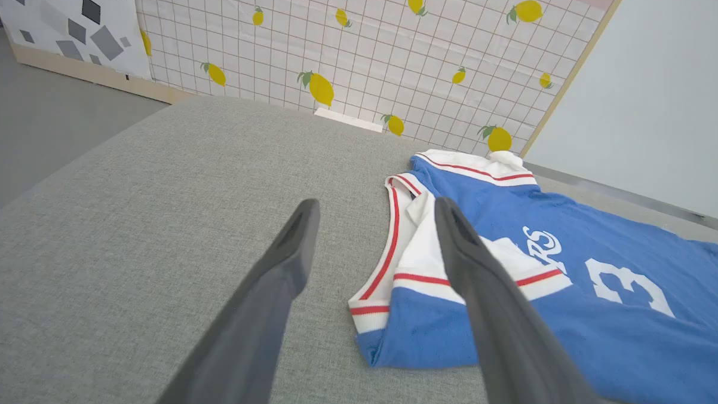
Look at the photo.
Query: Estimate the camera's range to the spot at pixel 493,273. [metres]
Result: ~0.072 metres
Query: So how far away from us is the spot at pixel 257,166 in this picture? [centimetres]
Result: ~30.2 centimetres
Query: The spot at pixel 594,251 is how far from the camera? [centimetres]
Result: ~30.2 centimetres
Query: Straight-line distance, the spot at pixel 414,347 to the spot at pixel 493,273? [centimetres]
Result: ~13.0 centimetres
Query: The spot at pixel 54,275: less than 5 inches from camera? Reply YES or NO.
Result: NO
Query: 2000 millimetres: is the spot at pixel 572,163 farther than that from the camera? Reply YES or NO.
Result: NO
